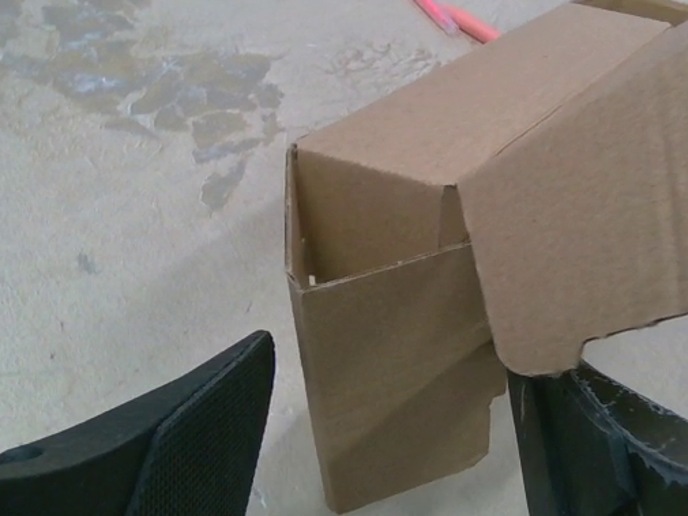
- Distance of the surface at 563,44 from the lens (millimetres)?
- The surface at 563,44 appears at a camera distance of 193mm.
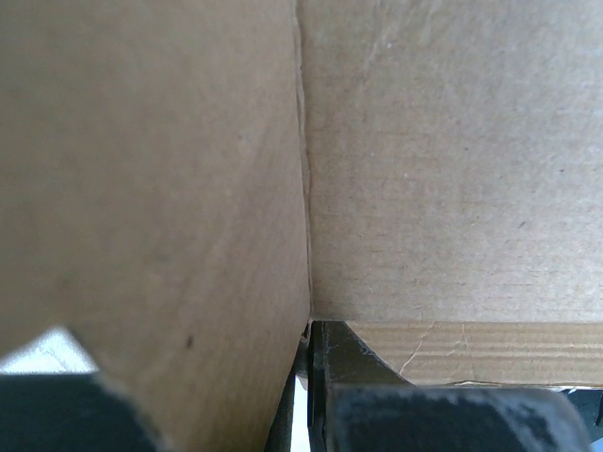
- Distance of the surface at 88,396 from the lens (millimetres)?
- The surface at 88,396 appears at a camera distance of 34mm.
